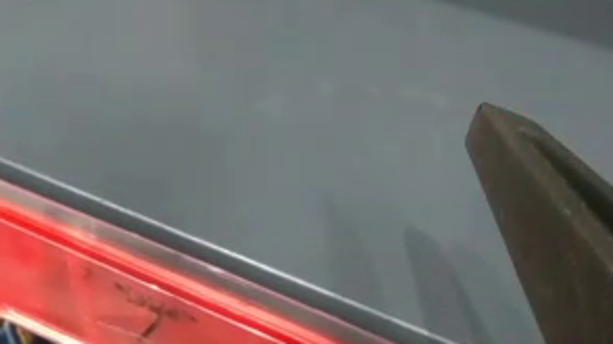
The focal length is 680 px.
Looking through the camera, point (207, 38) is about 224 mm away.
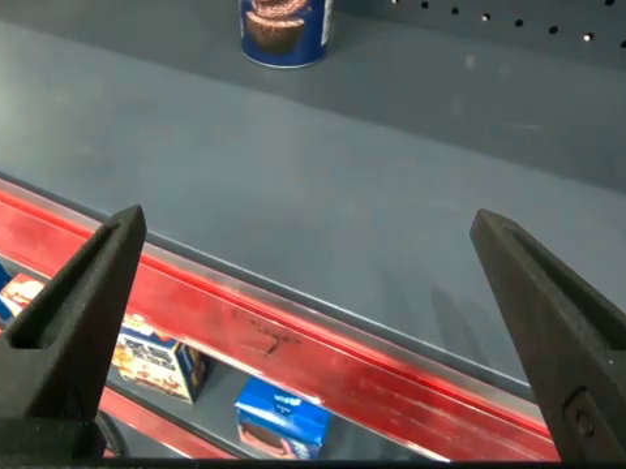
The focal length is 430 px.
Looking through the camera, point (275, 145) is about 239 mm away.
